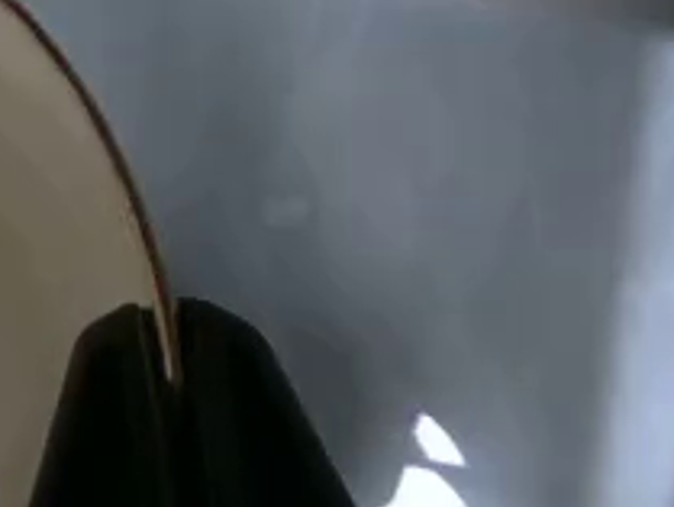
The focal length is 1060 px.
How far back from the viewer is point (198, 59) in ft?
1.92

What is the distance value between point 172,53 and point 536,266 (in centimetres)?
23.5

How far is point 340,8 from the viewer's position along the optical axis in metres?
0.59

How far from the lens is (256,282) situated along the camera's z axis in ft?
2.01

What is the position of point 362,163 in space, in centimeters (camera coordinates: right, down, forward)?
(1.1, -4.9, 60.7)

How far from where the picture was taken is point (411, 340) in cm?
63.1

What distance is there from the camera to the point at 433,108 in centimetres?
60.5

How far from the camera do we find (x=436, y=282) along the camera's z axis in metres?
0.62

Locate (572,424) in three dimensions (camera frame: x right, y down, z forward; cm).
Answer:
(13.2, 10.1, 65.0)

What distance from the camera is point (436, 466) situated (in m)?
0.65

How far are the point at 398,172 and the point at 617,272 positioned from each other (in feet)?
0.44

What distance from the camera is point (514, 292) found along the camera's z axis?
631 mm

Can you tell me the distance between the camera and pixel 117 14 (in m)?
0.57

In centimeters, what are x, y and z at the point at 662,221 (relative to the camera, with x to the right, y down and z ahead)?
(17.1, -1.5, 63.1)
